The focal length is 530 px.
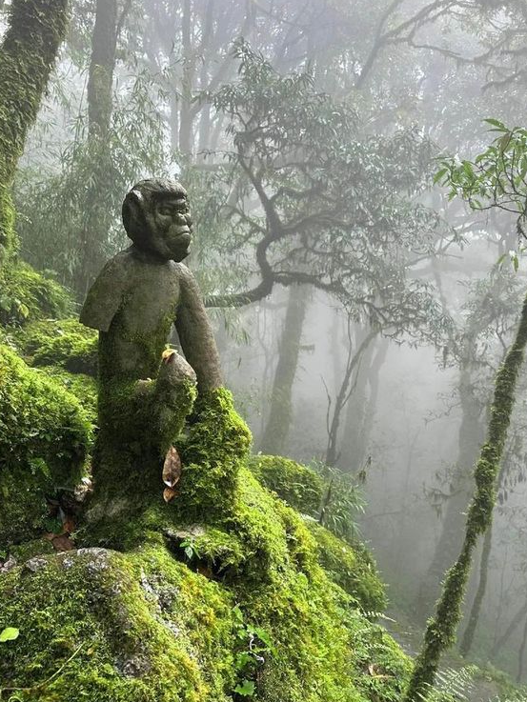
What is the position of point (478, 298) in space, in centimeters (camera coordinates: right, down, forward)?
(629, -153, 1550)

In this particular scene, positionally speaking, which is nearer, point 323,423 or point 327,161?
point 327,161

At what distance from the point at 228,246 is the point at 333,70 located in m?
11.1

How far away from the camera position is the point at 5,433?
2869 millimetres

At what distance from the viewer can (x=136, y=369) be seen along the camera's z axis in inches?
107

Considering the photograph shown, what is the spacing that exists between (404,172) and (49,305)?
342 inches

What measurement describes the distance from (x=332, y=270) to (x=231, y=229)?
3.27 metres

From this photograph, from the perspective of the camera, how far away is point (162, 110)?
25.3m

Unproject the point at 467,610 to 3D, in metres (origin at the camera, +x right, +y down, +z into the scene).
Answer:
(7.48, 9.50, 19.49)

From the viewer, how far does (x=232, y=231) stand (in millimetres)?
12391

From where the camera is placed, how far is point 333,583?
14.5 ft

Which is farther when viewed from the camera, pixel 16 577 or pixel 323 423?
pixel 323 423

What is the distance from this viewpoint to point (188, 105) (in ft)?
56.5

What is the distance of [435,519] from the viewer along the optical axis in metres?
22.9

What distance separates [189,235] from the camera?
274cm

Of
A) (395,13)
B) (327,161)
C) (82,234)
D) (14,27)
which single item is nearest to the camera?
(14,27)

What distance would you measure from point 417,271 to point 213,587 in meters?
23.7

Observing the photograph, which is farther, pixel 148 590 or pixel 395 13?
pixel 395 13

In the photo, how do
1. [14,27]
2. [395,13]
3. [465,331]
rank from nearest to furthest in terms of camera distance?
[14,27] < [465,331] < [395,13]

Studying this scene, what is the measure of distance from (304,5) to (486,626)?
2339 centimetres

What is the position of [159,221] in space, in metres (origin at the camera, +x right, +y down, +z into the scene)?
(-0.52, -0.65, 2.67)

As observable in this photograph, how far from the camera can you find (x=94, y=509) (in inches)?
104

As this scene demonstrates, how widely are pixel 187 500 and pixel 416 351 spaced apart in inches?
1538
